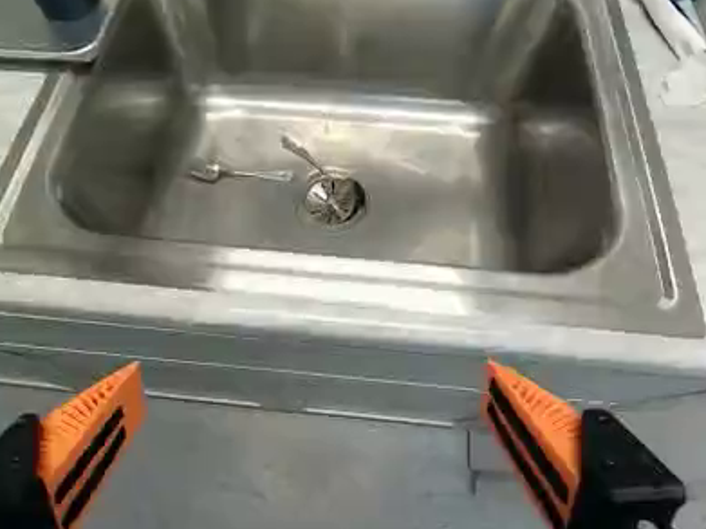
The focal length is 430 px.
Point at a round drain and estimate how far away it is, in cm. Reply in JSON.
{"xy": [334, 203], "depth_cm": 59.1}
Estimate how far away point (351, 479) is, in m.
1.004
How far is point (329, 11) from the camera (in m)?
0.561
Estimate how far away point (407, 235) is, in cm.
56.6
